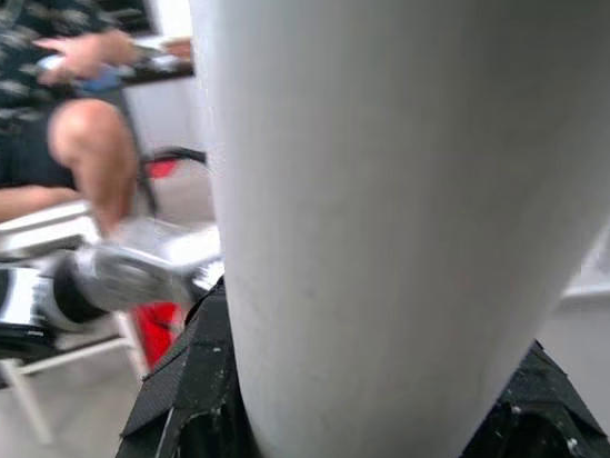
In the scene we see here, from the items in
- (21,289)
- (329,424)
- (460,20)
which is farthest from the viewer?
(21,289)

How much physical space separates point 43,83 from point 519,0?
51.29 inches

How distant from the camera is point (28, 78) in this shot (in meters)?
1.078

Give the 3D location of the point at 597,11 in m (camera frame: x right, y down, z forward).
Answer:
(0.024, -0.018, 0.037)

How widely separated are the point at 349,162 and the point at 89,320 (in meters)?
0.356

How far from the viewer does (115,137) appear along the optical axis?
958 millimetres

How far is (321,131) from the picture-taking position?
4.3 cm

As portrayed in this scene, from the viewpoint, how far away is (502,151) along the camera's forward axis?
43 millimetres

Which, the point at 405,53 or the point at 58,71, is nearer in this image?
the point at 405,53

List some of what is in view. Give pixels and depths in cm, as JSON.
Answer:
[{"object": "seated person", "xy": [42, 98], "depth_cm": 109.3}]

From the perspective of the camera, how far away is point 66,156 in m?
0.953

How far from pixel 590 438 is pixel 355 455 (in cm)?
3.3

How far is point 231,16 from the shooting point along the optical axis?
43 mm

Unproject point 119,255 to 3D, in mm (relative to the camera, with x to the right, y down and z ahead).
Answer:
(-129, 18, 304)

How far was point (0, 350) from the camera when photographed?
338mm

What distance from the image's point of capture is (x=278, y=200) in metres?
0.048

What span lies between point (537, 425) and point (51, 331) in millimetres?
366

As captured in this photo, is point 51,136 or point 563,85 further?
point 51,136
